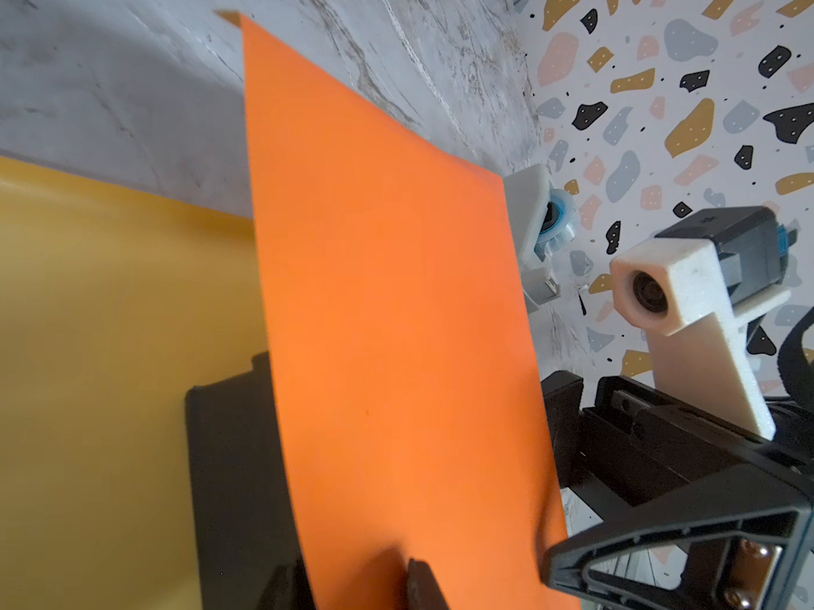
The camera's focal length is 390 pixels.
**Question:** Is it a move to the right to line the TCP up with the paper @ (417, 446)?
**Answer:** yes

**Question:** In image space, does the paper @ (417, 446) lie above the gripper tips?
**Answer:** yes

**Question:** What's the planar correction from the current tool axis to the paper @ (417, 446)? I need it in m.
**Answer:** 0.015 m right, then 0.026 m up

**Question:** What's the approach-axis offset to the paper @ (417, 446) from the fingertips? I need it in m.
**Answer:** about 0.017 m

